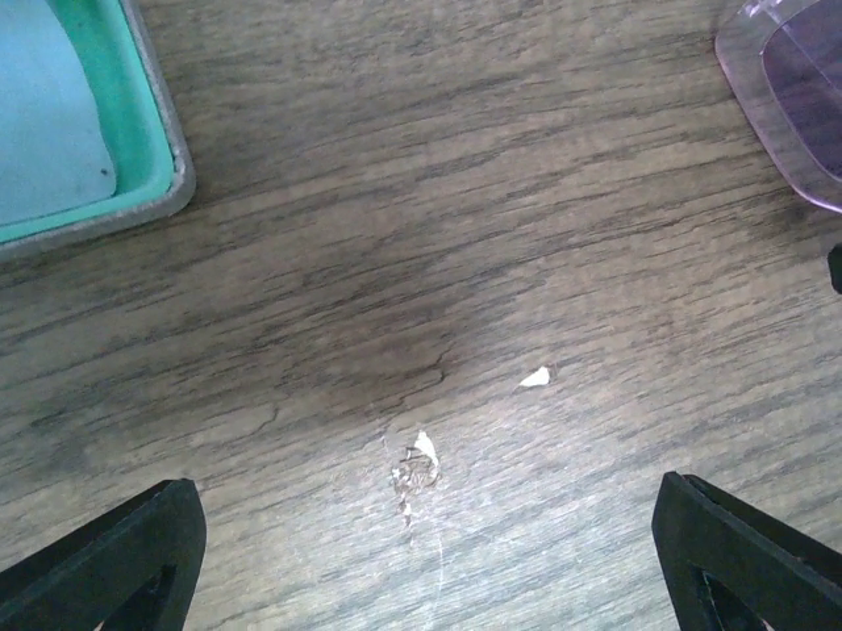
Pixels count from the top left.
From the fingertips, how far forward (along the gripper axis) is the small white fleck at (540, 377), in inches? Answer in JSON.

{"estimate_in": 2.1}

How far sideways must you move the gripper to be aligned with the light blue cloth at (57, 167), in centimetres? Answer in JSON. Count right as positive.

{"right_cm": -8.6}

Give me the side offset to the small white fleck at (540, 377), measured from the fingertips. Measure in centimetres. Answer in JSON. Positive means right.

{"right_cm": 3.2}

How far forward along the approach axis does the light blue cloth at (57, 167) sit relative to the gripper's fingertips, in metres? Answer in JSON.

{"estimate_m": 0.050}

